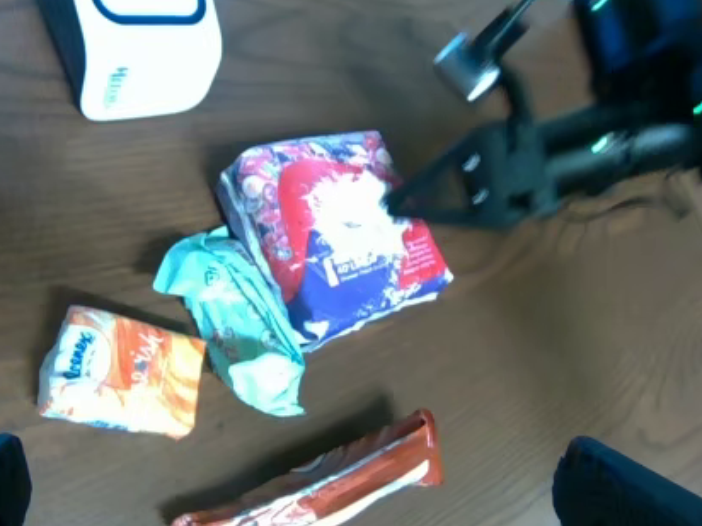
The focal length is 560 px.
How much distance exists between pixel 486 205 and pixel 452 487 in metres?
0.201

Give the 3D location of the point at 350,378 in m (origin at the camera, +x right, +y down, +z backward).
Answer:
(-0.002, 0.079, -0.378)

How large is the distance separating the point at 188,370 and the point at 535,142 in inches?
9.54

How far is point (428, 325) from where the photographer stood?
0.441m

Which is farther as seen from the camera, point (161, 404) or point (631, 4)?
point (631, 4)

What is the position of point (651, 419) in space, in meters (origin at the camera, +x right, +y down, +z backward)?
(0.296, 0.156, -0.580)

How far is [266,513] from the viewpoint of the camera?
27.8 centimetres

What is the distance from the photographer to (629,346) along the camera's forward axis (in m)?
0.604

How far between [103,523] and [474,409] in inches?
11.08

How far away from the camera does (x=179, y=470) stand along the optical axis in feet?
0.945

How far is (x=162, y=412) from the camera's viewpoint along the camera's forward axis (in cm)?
26.3

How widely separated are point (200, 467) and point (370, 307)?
0.133m

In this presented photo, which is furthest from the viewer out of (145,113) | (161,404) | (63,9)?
(145,113)

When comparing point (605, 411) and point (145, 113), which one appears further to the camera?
point (605, 411)

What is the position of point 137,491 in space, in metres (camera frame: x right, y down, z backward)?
(-0.110, 0.118, -0.272)

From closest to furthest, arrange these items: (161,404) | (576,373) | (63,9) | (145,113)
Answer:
(161,404)
(63,9)
(145,113)
(576,373)

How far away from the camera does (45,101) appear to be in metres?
0.317

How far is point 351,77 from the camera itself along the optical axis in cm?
49.8

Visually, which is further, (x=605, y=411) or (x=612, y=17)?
(x=605, y=411)

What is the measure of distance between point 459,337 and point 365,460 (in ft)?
0.556

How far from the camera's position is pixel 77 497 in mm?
254

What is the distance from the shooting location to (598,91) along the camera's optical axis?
381 millimetres

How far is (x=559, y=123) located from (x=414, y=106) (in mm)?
198
